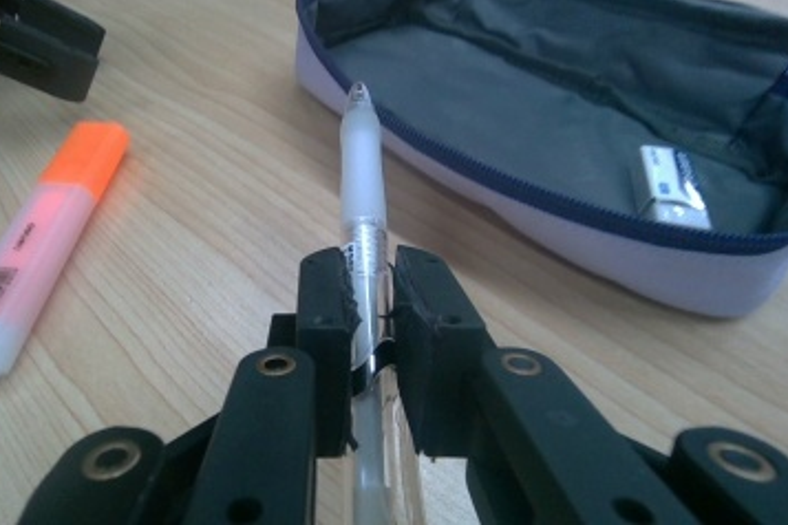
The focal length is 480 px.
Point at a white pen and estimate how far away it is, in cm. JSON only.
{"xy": [360, 184], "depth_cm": 10.7}
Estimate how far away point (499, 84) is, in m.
0.235
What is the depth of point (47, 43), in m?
0.211
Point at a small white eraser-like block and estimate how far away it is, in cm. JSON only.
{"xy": [669, 186], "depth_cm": 17.4}
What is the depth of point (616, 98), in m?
0.221
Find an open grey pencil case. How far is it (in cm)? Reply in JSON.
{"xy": [568, 137], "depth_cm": 20.9}
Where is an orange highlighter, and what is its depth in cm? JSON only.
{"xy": [32, 254], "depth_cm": 16.7}
